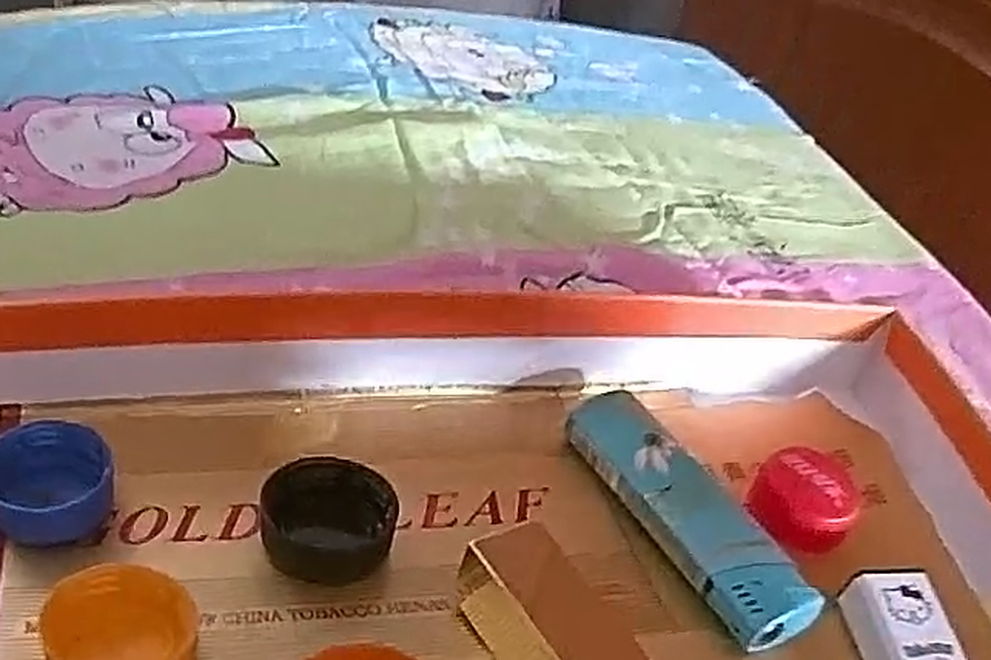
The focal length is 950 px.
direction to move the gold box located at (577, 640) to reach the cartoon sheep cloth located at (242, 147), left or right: left
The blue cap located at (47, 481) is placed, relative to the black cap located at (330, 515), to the left in this shot.
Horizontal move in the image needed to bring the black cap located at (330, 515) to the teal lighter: right.
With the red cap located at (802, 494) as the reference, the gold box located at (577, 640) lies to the left in the picture.
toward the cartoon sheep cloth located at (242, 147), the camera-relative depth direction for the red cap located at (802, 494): farther
